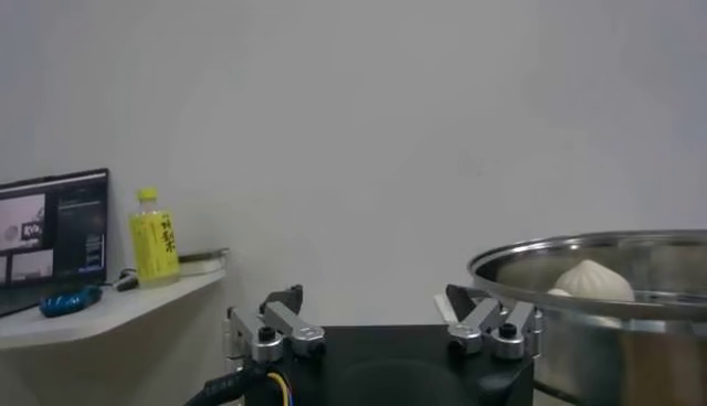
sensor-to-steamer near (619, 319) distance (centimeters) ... 21.4
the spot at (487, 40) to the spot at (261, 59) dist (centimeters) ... 44.9
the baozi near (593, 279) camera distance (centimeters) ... 38.5
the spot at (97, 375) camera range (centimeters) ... 81.1
